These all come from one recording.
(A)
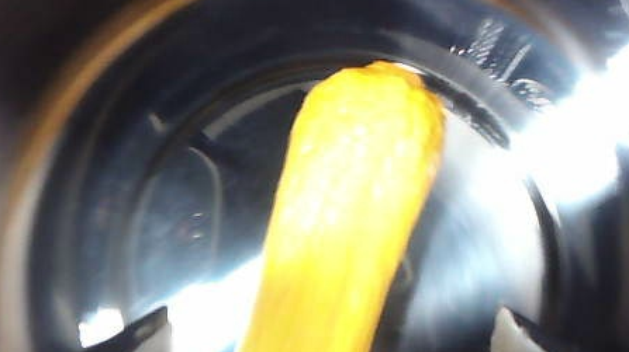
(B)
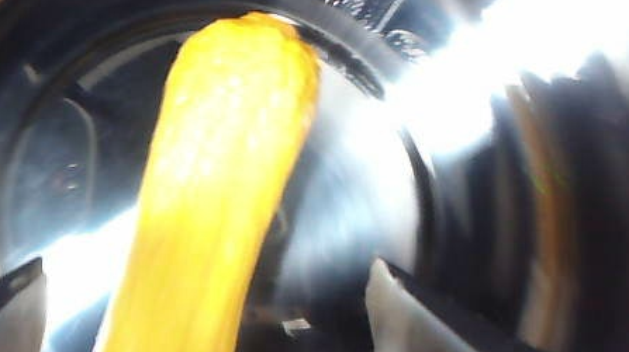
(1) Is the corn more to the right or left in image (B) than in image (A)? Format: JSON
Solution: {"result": "left"}
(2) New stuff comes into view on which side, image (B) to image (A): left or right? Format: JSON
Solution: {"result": "left"}
